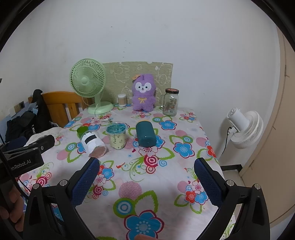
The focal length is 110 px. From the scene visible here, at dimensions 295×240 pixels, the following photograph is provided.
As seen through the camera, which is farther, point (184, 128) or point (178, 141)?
point (184, 128)

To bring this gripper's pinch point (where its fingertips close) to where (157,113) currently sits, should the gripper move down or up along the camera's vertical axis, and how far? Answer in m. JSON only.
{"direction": "up", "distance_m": 0.109}

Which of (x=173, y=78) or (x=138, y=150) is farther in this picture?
(x=173, y=78)

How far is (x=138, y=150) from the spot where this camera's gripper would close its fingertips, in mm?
264

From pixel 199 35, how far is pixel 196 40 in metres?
0.05

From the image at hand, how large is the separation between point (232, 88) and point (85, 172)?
2.982 ft

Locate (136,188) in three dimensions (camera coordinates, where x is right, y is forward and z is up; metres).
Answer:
(-0.027, 0.264, -0.162)

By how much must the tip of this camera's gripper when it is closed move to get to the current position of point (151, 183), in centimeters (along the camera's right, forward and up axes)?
(1.2, 14.9, -11.7)

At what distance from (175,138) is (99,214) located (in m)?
0.38

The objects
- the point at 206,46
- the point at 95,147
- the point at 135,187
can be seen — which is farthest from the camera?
the point at 206,46

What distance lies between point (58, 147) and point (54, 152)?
0.04 metres

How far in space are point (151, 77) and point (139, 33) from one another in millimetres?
307

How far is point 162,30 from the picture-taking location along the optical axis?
1.622ft

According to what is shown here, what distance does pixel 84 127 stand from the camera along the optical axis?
426 millimetres

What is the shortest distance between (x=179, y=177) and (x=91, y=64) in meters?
0.61

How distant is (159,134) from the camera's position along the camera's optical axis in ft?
1.55

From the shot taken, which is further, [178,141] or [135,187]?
[178,141]

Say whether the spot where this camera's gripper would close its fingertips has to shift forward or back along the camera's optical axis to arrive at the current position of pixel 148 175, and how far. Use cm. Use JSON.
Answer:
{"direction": "forward", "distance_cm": 17.2}

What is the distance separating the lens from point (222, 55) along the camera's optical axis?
1.696 ft

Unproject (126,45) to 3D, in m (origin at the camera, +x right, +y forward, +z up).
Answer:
(-0.129, 0.562, 0.497)

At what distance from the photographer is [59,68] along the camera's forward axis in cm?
63.6

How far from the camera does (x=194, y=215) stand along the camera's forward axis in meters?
0.19

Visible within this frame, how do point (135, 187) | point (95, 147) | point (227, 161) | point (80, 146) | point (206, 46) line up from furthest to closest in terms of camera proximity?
1. point (227, 161)
2. point (206, 46)
3. point (80, 146)
4. point (95, 147)
5. point (135, 187)

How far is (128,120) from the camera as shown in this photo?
22.34 inches

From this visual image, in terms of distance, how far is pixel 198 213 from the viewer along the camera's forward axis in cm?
19.2

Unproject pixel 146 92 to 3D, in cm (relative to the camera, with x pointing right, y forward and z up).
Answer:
(0.0, 61.7, 18.7)

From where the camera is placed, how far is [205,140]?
437 millimetres
